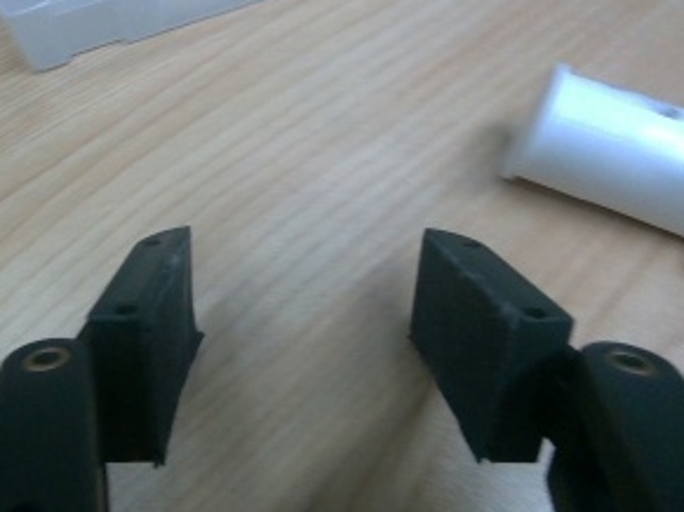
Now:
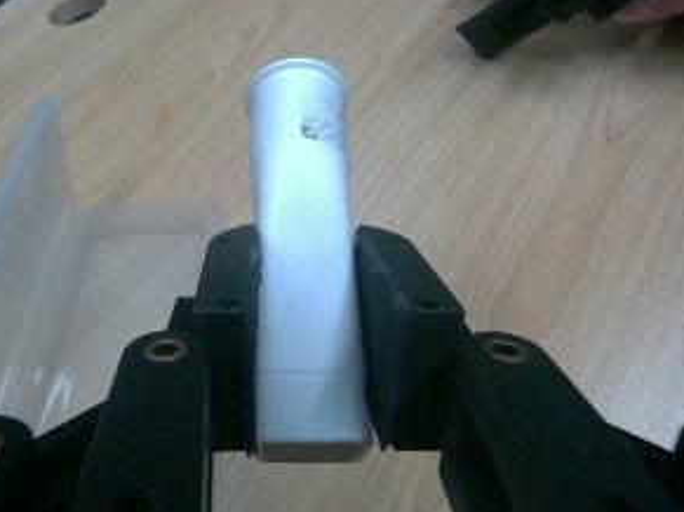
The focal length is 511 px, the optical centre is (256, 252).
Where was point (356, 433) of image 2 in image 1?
moved
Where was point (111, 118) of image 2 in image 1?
out of view
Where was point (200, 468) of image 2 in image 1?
on the gripper
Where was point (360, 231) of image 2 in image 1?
on the gripper
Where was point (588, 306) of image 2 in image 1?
out of view
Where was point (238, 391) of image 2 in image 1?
on the gripper
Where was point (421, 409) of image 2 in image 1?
on the gripper
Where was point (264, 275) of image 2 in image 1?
moved
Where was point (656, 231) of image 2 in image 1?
out of view
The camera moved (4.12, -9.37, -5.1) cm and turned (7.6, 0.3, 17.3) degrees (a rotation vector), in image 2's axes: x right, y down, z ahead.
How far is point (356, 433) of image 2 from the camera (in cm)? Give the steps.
Match in image 1: it moved, so can't triangulate
Depth ≈ 8.5 cm
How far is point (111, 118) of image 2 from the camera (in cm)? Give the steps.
Match in image 1: out of view, so can't triangulate
Depth ≈ 31.4 cm
